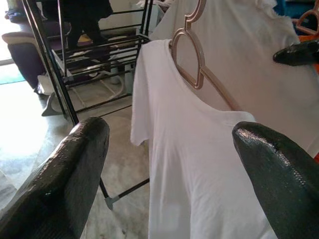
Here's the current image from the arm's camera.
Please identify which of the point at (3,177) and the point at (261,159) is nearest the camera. point at (261,159)
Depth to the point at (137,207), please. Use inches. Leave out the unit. 34.3
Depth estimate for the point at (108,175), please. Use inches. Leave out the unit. 39.6
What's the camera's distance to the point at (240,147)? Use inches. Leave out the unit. 3.8
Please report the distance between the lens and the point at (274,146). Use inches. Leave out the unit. 2.9
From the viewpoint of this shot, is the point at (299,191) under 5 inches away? yes
